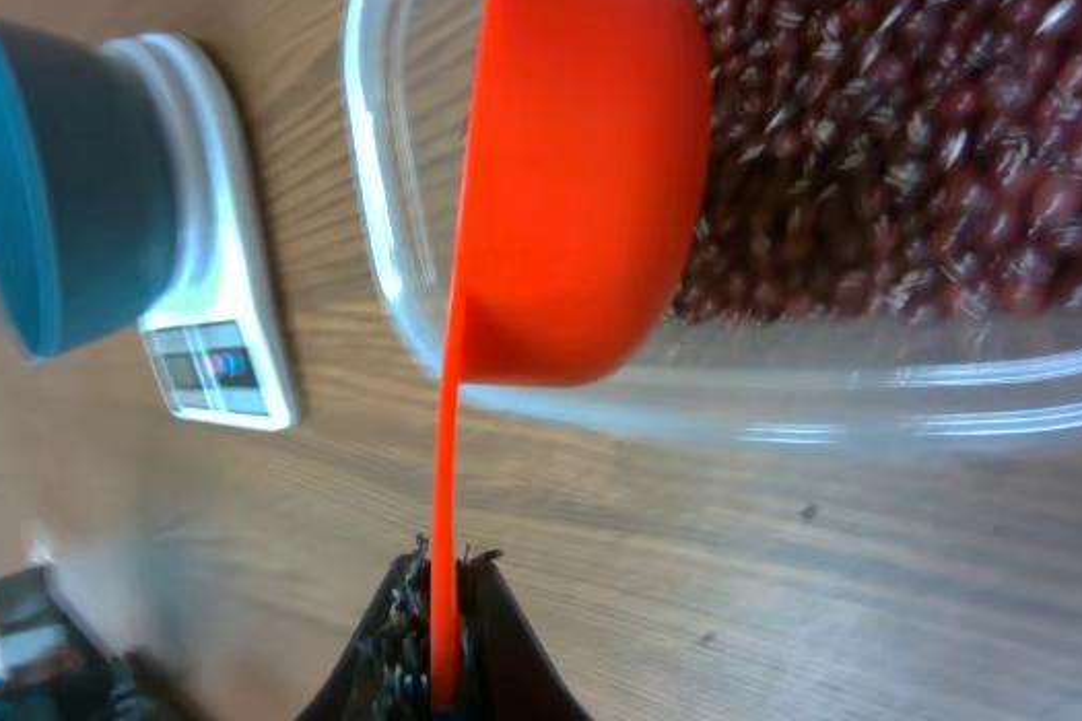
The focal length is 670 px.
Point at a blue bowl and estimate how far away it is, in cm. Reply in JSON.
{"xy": [56, 120], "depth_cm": 27.4}
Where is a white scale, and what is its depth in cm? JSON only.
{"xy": [211, 332], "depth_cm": 37.5}
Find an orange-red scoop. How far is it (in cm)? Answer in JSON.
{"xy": [586, 143], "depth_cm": 9.1}
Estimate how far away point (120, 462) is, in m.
0.630
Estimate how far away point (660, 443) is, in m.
0.206
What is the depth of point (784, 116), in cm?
13.7
